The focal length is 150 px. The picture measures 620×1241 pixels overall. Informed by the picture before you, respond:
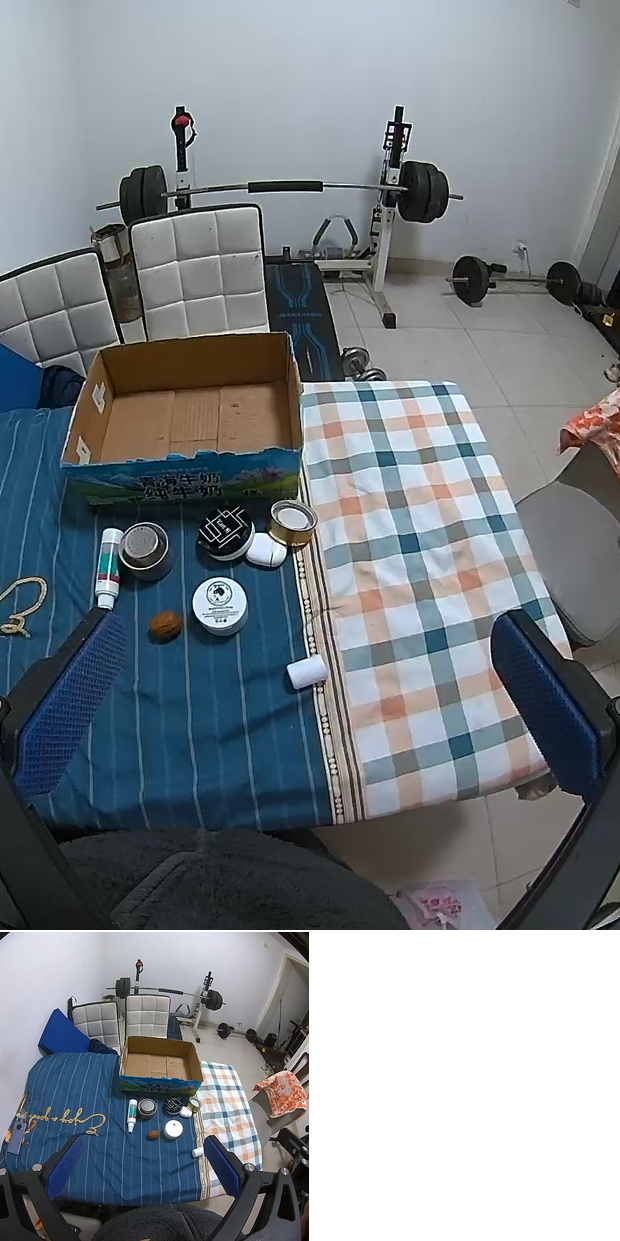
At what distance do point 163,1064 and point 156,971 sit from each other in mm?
1793

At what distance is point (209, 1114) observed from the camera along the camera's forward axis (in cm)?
60.9

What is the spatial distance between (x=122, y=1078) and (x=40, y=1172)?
1.645ft

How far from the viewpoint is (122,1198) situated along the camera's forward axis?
373mm

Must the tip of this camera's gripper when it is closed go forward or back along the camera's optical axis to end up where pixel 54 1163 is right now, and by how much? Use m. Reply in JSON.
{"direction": "back", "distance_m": 0.062}

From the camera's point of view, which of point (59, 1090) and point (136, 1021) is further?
point (136, 1021)

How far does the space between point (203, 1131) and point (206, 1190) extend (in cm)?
24.3

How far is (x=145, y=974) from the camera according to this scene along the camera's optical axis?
5.456 feet

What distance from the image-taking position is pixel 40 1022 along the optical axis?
1.908 feet

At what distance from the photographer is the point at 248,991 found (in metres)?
1.781

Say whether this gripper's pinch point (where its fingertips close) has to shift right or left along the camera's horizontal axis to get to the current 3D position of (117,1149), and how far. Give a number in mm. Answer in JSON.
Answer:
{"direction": "left", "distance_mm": 119}

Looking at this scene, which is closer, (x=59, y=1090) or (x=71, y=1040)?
(x=59, y=1090)

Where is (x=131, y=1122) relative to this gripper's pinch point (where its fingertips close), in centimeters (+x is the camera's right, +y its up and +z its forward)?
(-7.4, -9.2, 39.9)

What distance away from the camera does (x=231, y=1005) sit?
6.807 ft

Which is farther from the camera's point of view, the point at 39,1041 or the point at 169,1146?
the point at 39,1041

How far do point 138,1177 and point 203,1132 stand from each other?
309 millimetres

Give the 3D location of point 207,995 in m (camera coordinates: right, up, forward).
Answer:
(0.798, 1.335, 1.739)

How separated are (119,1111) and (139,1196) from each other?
1.110 ft

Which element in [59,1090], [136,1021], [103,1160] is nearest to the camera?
[103,1160]

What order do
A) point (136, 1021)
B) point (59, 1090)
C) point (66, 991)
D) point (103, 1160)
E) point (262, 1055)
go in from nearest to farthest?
point (103, 1160), point (59, 1090), point (66, 991), point (136, 1021), point (262, 1055)

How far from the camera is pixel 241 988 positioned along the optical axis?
5.767 ft

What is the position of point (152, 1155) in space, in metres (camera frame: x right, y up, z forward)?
(-0.004, -0.248, 0.482)

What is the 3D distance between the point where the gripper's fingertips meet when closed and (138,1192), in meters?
0.415

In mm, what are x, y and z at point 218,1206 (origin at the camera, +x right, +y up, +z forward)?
(599, -1048, 871)

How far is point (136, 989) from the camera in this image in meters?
1.667

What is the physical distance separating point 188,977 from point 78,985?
1614 mm

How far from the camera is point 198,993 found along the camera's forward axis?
6.360ft
